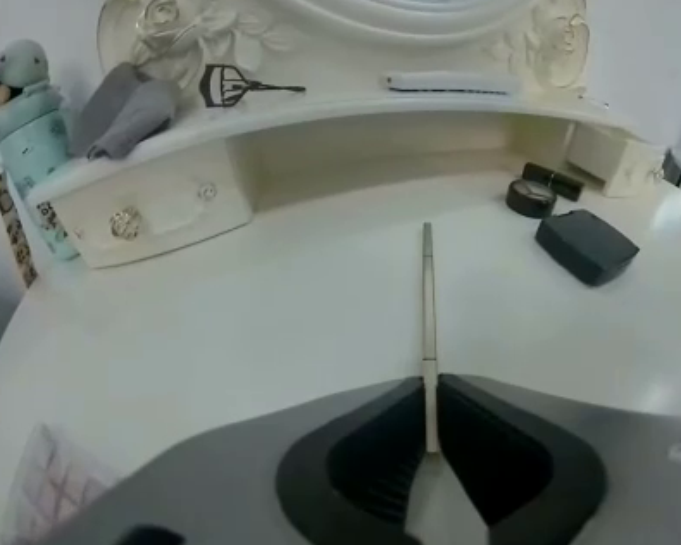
Operator: Say whether pixel (456,43) is located less than 0.1m from the camera that shot this. (yes/no)
Robot: no
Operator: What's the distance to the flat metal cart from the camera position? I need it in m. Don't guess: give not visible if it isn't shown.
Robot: not visible
Operator: What depth would a depth sensor at the camera report for pixel (287,49)? I need it in m.
Robot: approx. 0.22m
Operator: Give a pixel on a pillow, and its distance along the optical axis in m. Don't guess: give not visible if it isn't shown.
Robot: not visible
Operator: Give a pixel on a thin makeup pencil, and its distance along the optical axis in m. Don't guess: give not visible if it isn't shown.
Robot: (428,299), 0.15m
